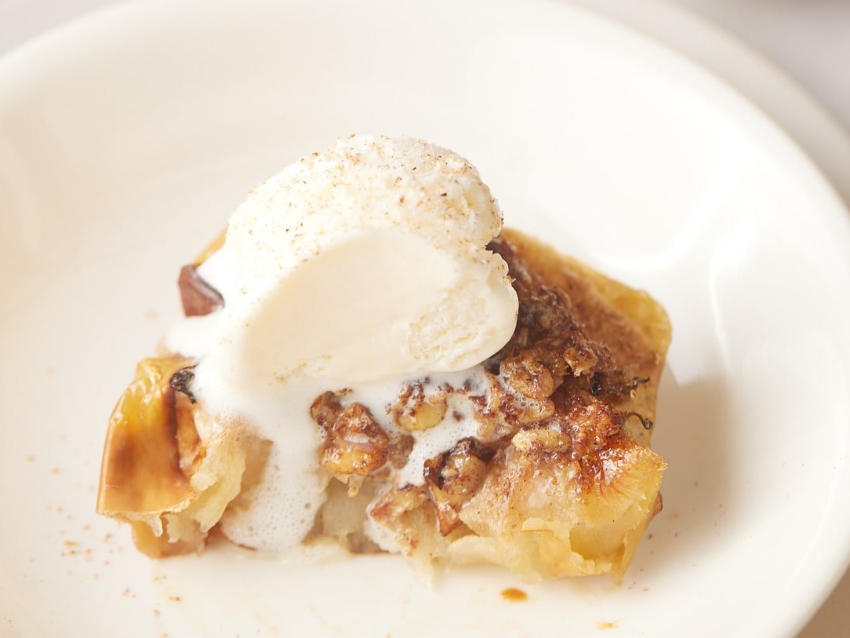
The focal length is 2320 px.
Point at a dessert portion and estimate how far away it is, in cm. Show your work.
Location: (392, 382)
Edges: (137, 370), (655, 395)
Apparent span = √((655 - 137)² + (395 - 370)²) = 519 px
Physical span ≈ 7.0 cm
Distance from the camera = focal length · physical span / apparent span = 2320 · 7.0 / 519 = 31.3 cm
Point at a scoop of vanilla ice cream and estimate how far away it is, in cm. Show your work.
Location: (357, 271)
Edges: (171, 336), (499, 228)
Apparent span = √((499 - 171)² + (336 - 228)²) = 345 px
Physical span ≈ 4.6 cm
Distance from the camera = focal length · physical span / apparent span = 2320 · 4.6 / 345 = 30.9 cm
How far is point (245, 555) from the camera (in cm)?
31.9
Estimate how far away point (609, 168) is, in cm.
35.4
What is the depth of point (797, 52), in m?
0.39
